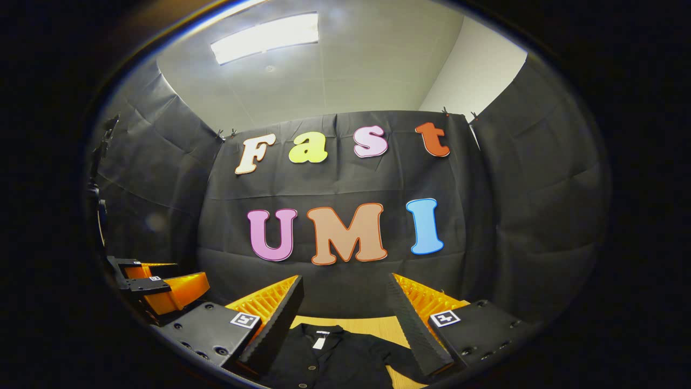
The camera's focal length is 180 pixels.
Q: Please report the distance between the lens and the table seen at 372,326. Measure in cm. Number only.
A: 64.0
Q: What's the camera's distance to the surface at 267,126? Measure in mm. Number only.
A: 1102
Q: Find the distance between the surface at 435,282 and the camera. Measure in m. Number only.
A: 0.686
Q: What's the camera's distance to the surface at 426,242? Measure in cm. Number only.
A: 74.0
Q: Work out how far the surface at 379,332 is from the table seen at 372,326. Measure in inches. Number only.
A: 2.9
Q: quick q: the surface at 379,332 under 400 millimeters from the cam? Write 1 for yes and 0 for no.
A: 0
